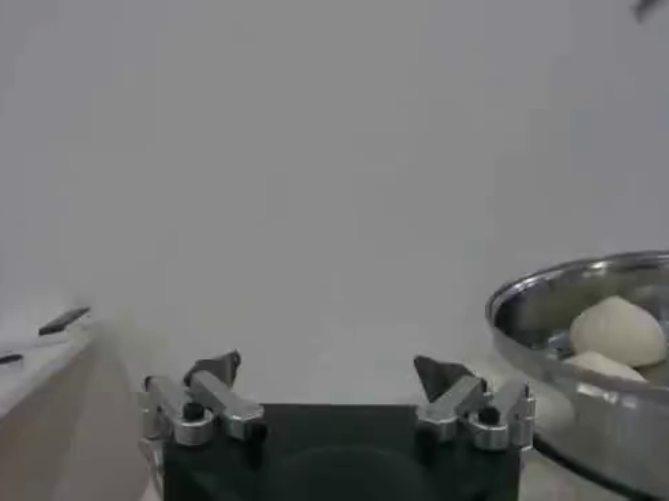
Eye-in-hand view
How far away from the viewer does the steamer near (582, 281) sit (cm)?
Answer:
47.1cm
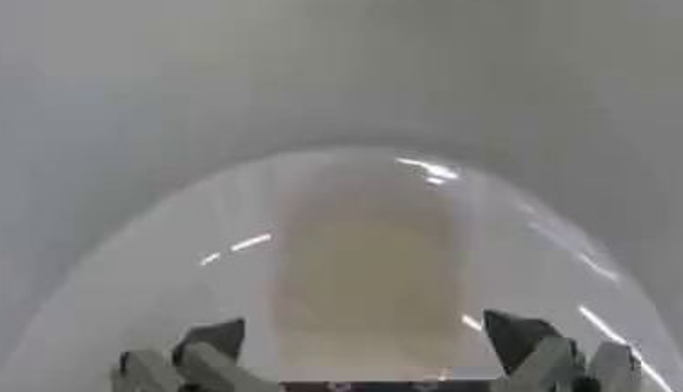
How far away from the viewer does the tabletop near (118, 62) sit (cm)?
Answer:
26.3cm
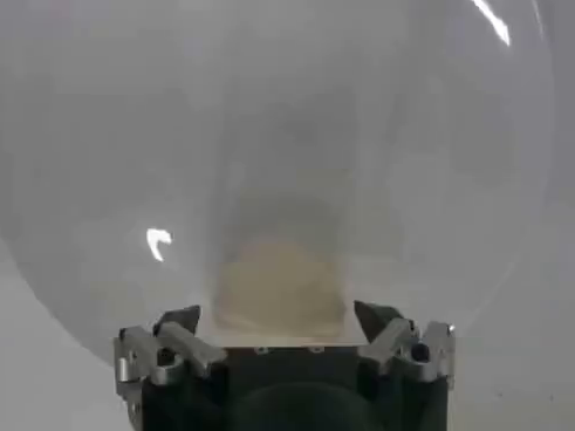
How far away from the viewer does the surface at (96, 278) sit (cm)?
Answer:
21.9cm
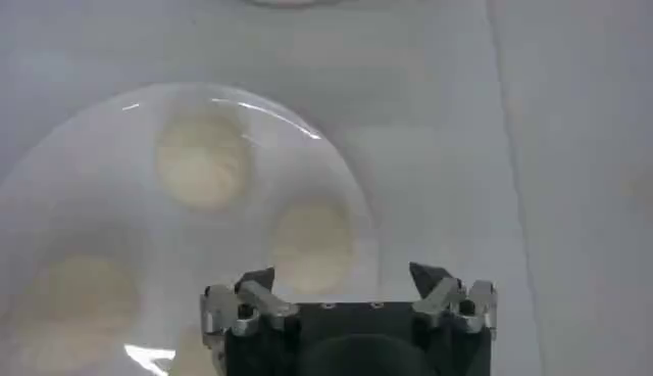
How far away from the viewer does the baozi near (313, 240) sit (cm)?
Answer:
33.0cm
